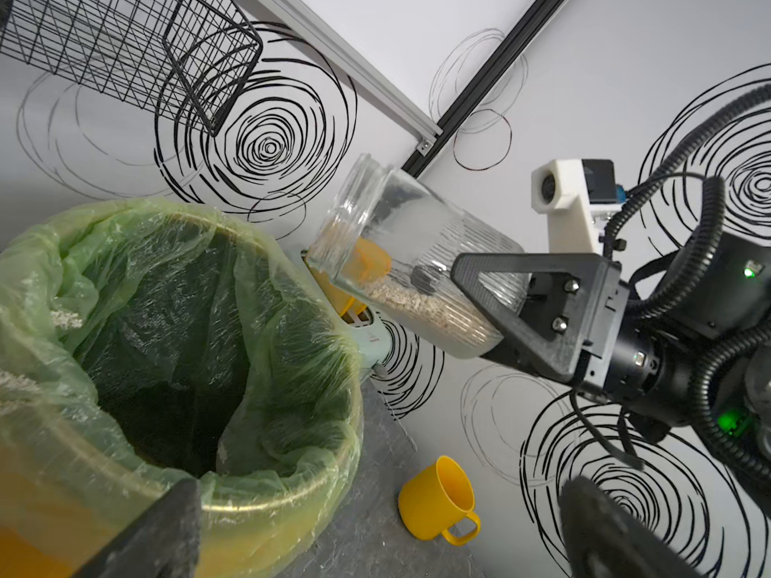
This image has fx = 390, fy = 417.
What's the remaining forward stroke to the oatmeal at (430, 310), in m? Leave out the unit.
0.127
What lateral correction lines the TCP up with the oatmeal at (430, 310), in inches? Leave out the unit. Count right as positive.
+1.1
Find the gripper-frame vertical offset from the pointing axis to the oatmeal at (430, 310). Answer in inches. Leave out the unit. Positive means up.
-1.2
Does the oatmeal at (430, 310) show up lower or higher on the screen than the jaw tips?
Higher.
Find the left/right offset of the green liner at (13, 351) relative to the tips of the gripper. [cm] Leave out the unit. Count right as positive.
-15.1
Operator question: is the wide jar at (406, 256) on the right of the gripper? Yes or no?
Yes.
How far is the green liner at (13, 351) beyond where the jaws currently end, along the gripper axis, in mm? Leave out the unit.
65
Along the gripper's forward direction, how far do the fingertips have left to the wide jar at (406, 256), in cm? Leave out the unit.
13.3
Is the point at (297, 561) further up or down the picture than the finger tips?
Down.
